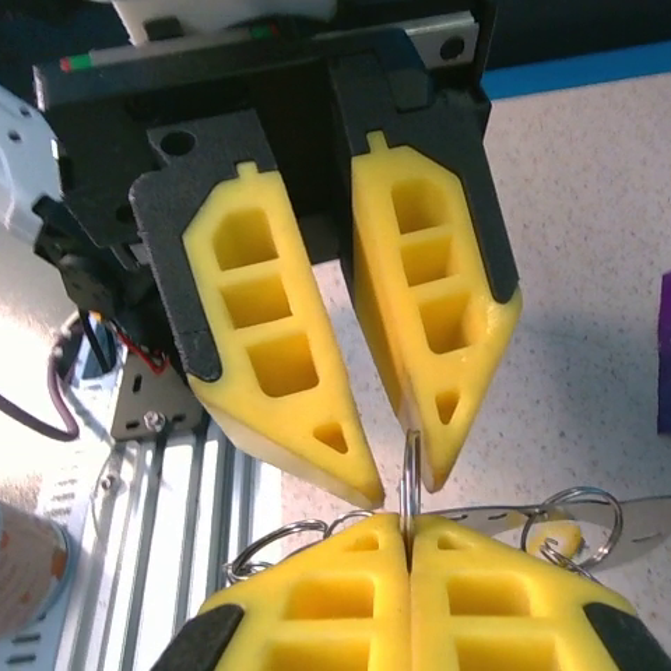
The in-plane displacement between the gripper axis and the can amounts to 22.0 centimetres to the left and 16.7 centimetres down.
The can lies ahead of the gripper tips, along the gripper axis, by 14.9 centimetres.
